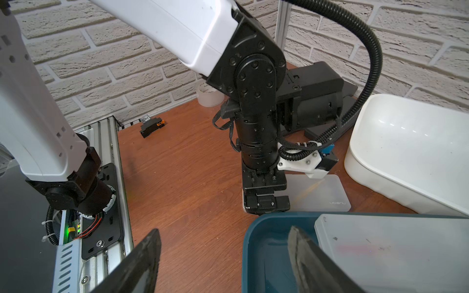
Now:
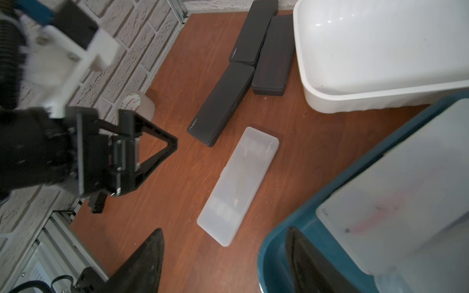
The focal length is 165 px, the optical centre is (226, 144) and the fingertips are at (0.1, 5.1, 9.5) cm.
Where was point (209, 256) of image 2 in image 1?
[204, 217]
